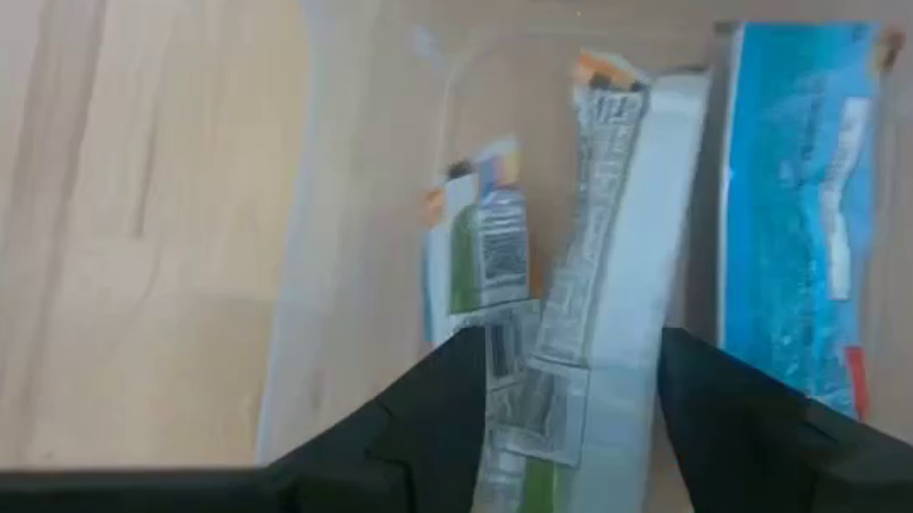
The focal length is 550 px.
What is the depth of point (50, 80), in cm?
18.0
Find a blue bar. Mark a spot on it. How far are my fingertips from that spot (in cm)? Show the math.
Where the fingertips would meet: at (581, 360), depth ≈ 10.9 cm
Blue bar: at (798, 216), depth ≈ 12.2 cm
Ahead = object depth - fingertip depth = 12.2 - 10.9 = 1.3 cm
Right of the fingertips ≈ 4.9 cm
Down from the fingertips ≈ -3.0 cm
Straight-line distance = √(ahead² + right² + down²) = √(1.3² + 4.9² + (-3.0)²) = 5.9 cm
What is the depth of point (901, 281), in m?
0.135
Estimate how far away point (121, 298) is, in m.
0.168
